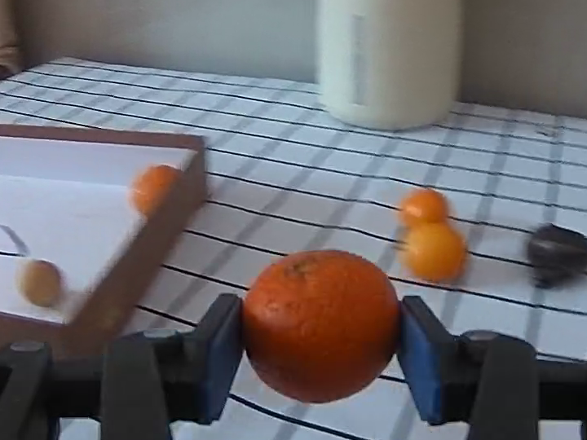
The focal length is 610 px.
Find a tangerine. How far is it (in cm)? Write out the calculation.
Position in the image: (156, 179)
Edge pixels: (134, 208), (165, 164)
Span in pixels = √((165 - 134)² + (208 - 164)²) = 54 px
Physical span ≈ 3.6 cm
Distance from the camera = focal length · physical span / span in pixels = 610 · 3.6 / 54 = 40.7 cm
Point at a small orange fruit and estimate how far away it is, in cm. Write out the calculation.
Position in the image: (319, 315)
Edge pixels: (320, 251), (320, 402)
Span in pixels = 402 - 251 = 151 px
Physical span ≈ 3.3 cm
Distance from the camera = focal length · physical span / span in pixels = 610 · 3.3 / 151 = 13.3 cm
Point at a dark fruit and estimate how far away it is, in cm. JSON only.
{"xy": [560, 253], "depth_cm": 32.6}
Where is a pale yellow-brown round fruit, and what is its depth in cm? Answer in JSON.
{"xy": [39, 279], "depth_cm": 31.0}
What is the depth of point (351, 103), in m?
0.55
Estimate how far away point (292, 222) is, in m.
0.41
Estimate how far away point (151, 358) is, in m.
0.09
